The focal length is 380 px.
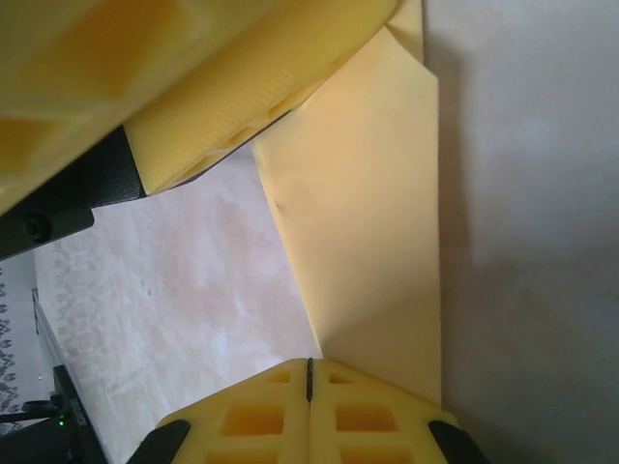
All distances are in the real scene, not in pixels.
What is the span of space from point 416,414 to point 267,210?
0.213 feet

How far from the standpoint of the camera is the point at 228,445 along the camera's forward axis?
58 mm

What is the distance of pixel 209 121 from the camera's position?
7.2 cm

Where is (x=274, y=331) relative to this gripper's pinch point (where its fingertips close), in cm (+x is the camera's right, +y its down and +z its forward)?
(-1.1, -0.7, 1.9)

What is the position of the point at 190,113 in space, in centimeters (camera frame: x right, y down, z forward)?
(-2.3, -2.3, 7.2)

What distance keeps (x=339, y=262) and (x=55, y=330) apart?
49.1 centimetres

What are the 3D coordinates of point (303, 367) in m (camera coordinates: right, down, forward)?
(-0.001, 0.029, 0.083)

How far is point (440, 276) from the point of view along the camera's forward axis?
7.0 centimetres

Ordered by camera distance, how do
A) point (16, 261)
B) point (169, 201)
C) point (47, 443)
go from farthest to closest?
point (16, 261), point (47, 443), point (169, 201)

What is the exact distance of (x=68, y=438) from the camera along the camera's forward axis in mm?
352

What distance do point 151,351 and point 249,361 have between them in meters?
0.098

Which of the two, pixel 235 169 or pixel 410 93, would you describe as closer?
pixel 410 93

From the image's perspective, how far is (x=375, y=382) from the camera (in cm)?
7.7

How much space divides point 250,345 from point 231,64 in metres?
0.087

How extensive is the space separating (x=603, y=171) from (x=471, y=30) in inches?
1.18

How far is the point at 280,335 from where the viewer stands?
0.360 ft

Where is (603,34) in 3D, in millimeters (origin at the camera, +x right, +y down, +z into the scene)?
(38, -26, 49)

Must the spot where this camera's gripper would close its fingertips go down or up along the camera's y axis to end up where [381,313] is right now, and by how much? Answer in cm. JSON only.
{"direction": "up", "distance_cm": 1.9}

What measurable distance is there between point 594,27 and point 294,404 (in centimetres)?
7.3

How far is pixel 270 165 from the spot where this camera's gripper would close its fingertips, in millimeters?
55

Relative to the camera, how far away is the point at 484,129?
0.202 feet

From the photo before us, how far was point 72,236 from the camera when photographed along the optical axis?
1.054ft

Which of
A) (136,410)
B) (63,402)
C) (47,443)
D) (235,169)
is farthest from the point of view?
(63,402)

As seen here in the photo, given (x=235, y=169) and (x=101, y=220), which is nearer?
(x=235, y=169)

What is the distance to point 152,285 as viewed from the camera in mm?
185

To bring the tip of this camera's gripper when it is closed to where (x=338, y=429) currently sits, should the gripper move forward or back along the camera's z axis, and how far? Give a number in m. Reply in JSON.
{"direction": "back", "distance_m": 0.025}

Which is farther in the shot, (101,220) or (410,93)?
(101,220)
